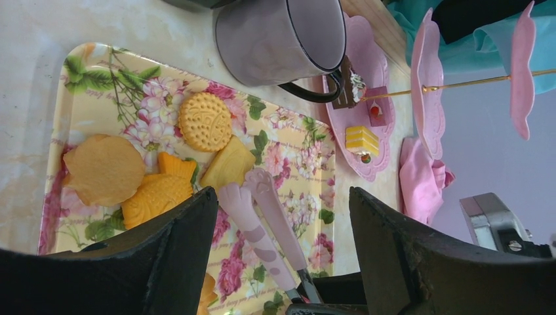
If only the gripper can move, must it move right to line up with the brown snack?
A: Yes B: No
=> B
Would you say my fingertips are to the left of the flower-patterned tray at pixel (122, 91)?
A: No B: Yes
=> A
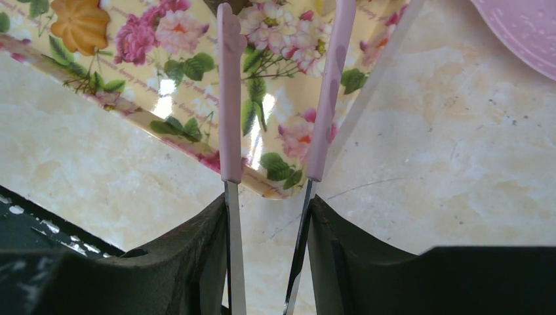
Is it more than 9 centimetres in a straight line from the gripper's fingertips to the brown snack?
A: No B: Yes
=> B
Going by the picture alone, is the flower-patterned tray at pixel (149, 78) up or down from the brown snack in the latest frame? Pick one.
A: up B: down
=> B
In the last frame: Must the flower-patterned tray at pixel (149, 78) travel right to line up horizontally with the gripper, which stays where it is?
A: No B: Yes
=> B
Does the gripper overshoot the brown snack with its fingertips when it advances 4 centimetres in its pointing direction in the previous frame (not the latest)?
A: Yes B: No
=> B
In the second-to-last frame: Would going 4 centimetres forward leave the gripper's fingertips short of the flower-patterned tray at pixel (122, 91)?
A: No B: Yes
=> B
